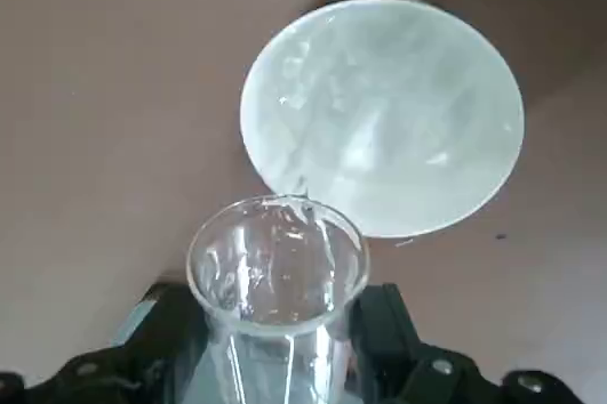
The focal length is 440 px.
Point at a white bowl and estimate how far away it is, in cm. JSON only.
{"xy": [382, 110], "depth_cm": 22.1}
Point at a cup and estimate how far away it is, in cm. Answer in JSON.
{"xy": [278, 264], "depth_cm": 14.8}
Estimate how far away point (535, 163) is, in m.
0.23
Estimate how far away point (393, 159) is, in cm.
22.2
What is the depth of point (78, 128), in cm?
28.3
